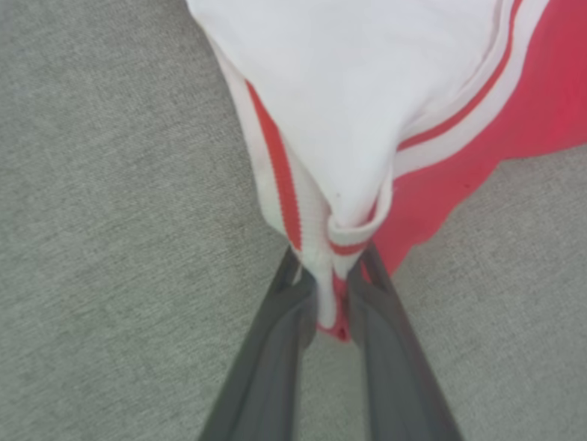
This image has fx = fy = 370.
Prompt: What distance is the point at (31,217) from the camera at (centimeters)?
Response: 14.3 cm.

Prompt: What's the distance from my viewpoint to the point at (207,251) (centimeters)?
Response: 14.1 cm.

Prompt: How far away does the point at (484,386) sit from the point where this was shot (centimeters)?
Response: 14.4 cm.

